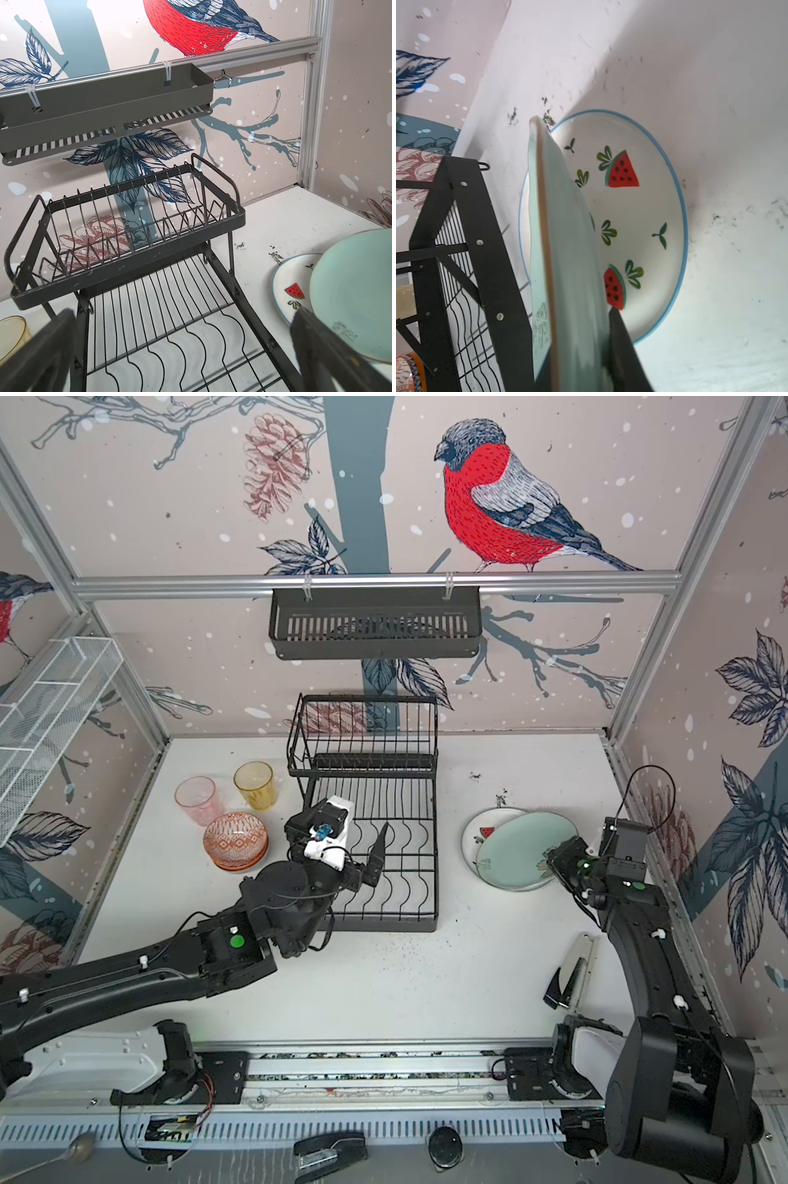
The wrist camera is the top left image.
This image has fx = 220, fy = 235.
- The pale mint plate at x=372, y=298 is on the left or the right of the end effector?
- My answer: right.
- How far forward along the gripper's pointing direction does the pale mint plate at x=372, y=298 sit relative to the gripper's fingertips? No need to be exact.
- Something like 16 cm.
